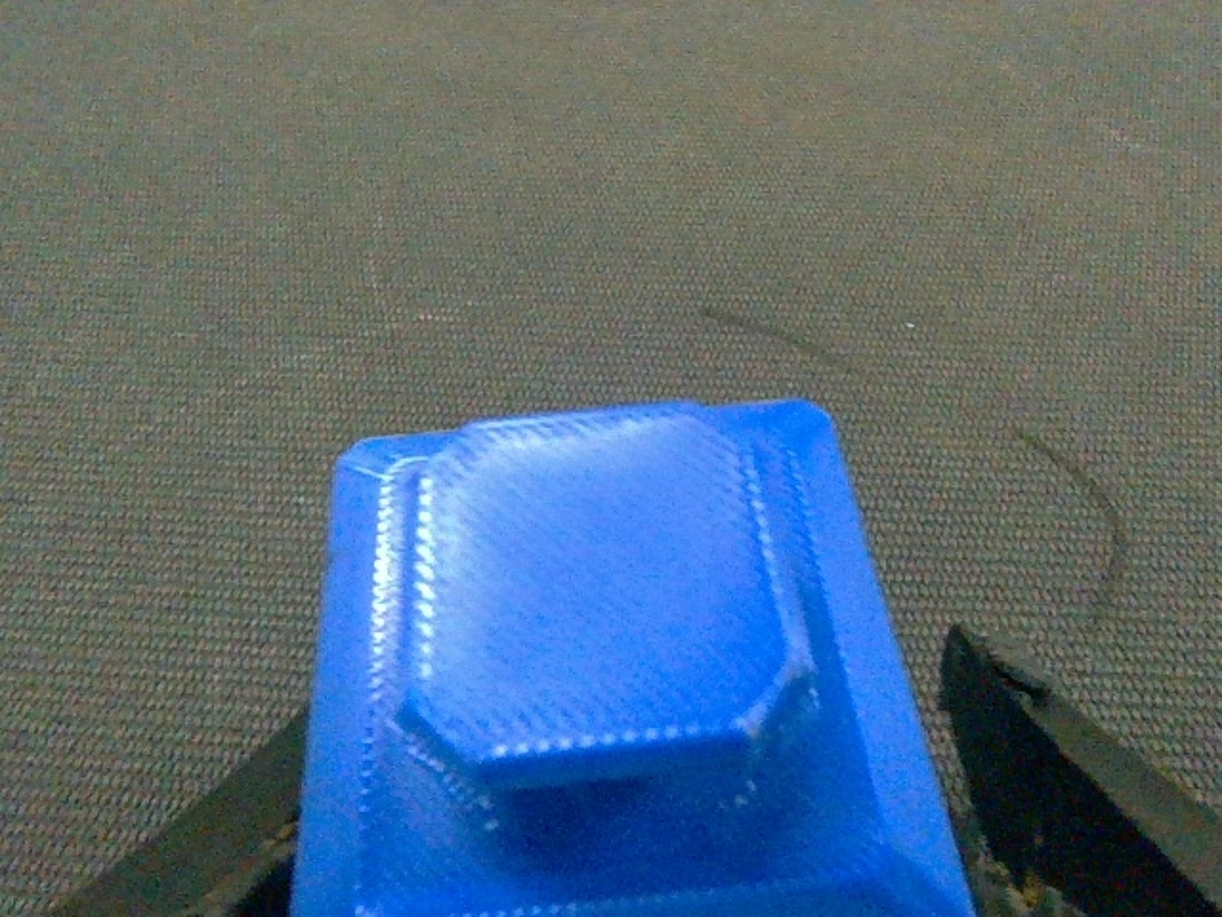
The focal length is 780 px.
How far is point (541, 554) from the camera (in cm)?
6.3
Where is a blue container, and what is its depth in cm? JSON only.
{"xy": [613, 686], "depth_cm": 5.5}
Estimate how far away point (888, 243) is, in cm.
18.7
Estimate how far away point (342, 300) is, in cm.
17.6
